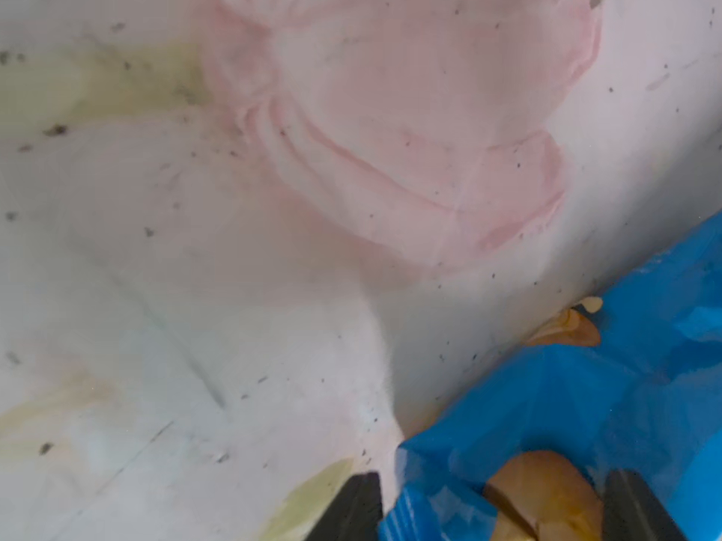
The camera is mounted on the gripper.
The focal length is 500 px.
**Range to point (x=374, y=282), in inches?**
about 5.1 inches

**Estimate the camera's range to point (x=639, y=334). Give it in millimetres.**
about 136 millimetres

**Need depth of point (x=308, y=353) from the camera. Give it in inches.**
about 5.1 inches

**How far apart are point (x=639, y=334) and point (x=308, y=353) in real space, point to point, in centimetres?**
about 9.2 centimetres

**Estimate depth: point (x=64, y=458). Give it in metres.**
about 0.115 metres

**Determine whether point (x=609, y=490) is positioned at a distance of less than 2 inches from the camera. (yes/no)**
no

